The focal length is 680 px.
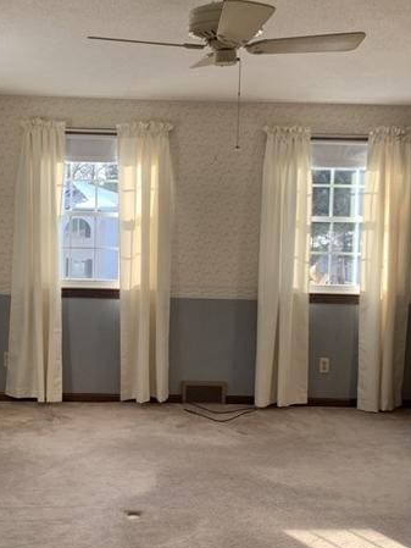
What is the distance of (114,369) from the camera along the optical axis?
5.52 meters

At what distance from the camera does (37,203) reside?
206 inches

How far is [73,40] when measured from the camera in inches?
138

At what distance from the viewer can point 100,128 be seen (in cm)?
535

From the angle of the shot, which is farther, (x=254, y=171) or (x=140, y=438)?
(x=254, y=171)

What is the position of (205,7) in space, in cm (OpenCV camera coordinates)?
(0, -97, 248)

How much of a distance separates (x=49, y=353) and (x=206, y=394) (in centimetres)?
131

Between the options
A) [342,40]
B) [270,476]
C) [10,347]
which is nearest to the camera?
[342,40]

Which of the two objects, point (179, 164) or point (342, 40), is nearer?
point (342, 40)

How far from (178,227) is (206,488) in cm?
230

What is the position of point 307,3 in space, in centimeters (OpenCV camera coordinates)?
(43, -114, 288)

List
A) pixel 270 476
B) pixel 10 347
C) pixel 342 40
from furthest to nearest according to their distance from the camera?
pixel 10 347 → pixel 270 476 → pixel 342 40

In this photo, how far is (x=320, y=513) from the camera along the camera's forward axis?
3.63m

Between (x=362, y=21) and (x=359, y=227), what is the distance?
2721 millimetres

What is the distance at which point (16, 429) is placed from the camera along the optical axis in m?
4.77

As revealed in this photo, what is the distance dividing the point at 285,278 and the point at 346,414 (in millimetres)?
1156

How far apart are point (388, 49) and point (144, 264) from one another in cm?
245

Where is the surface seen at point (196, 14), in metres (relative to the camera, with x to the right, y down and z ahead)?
(-0.03, -0.97, 2.52)

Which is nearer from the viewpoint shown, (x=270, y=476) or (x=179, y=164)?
(x=270, y=476)

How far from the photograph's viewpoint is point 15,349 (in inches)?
209

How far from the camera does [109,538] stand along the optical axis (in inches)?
127

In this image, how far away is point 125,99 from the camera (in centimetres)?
536

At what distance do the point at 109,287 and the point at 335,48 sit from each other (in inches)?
128
